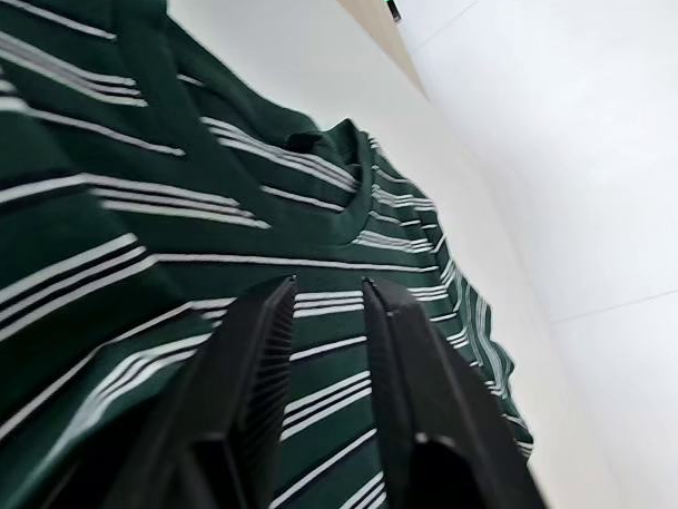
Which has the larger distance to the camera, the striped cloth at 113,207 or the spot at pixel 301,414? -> spot at pixel 301,414
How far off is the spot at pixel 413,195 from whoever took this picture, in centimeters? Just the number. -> 30.0
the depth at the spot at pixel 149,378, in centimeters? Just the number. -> 7.9
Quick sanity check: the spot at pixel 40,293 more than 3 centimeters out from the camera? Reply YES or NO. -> YES.
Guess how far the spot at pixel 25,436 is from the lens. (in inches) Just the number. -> 2.4
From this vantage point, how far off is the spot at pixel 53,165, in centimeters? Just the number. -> 8.0
